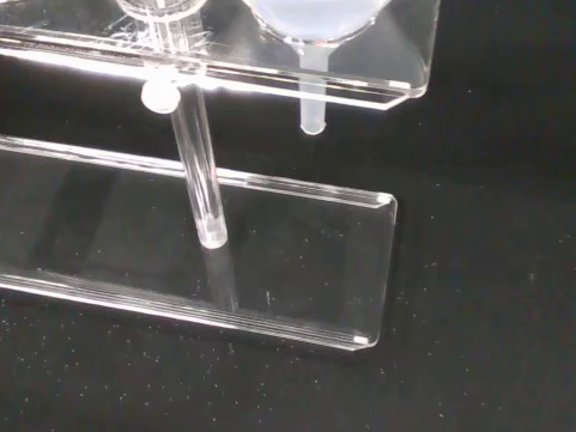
<question>Next: depth of the spot at column 570, row 68 minus depth of the spot at column 208, row 251. In centimetres, please.</question>
<answer>7.6 cm</answer>
<question>Next: depth of the spot at column 296, row 352 minus depth of the spot at column 16, row 10. In centimetres, please.</question>
<answer>12.4 cm</answer>
<question>how far away is the spot at column 191, row 317 from the camera in this shot
In centimetres, please.</question>
<answer>39.0 cm</answer>
<question>What's the distance to the spot at column 533, row 272 from the camera position? In centimetres, please.</question>
<answer>40.3 cm</answer>
<question>What depth does the camera see the spot at column 277, row 312 at? In centimetres, please.</question>
<answer>39.0 cm</answer>
<question>Find the real distance, not the image one, between the spot at column 533, row 272 and the spot at column 277, row 312. In centimetres, please.</question>
<answer>14.1 cm</answer>
<question>Please determine how far apart the spot at column 296, row 352 and the spot at column 16, row 10 are. In centimetres, please.</question>
<answer>21.4 cm</answer>
